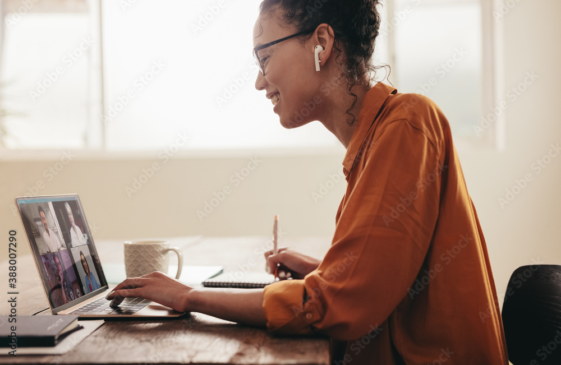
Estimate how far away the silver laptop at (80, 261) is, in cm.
86.3
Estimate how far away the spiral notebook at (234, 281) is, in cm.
110.2
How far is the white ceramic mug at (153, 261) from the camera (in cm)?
106.0
